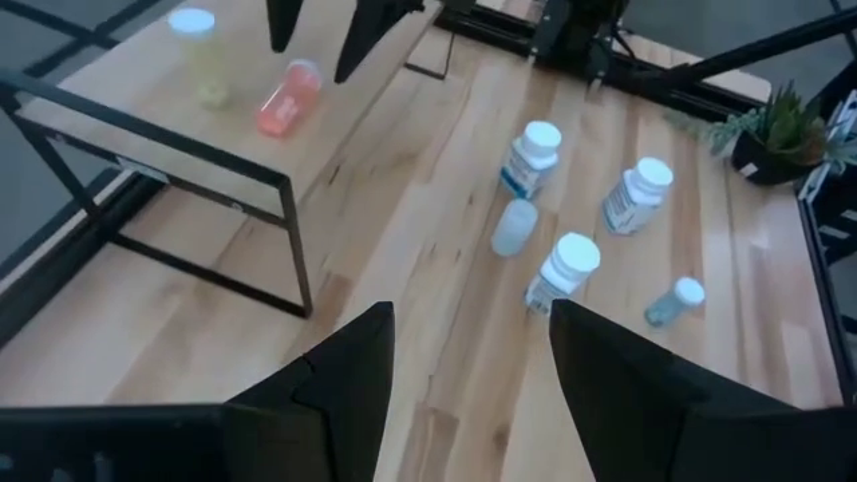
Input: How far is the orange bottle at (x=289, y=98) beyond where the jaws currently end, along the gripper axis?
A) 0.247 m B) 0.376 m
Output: A
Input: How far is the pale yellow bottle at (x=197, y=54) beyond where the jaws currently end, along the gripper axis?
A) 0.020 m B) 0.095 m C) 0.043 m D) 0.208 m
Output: D
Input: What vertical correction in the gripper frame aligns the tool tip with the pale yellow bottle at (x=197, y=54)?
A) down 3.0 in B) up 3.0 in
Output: B
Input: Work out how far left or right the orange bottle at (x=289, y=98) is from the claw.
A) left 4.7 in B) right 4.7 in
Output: A
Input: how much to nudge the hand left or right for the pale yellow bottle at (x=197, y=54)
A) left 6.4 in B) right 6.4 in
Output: A
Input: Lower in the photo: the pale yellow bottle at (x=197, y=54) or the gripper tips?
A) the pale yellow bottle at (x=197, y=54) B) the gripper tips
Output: B
